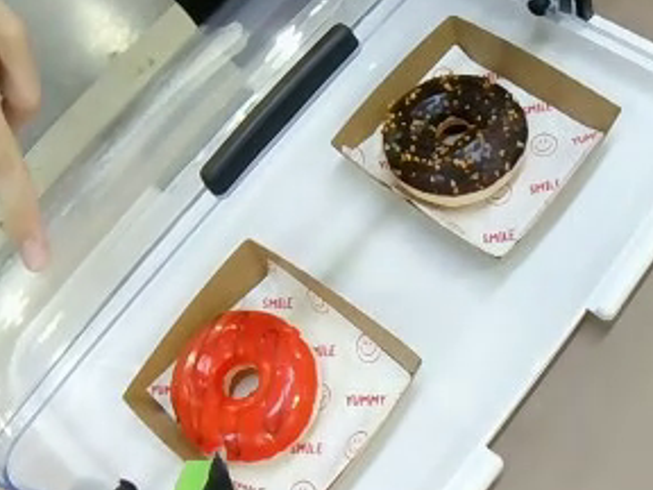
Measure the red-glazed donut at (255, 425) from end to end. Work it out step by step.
Actual span ~ 8.9 cm
Edges: (246, 311), (246, 461)
Span in pixels = 461 - 311 = 150 px
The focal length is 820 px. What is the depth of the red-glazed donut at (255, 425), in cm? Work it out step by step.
Depth = focal length * actual span / span in pixels = 820 * 8.9 / 150 = 48.7 cm
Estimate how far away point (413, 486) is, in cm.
44.9
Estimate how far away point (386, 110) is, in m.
0.55
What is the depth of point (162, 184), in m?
0.36
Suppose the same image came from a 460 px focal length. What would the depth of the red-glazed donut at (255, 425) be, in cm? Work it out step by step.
Depth = focal length * actual span / span in pixels = 460 * 8.9 / 150 = 27.3 cm
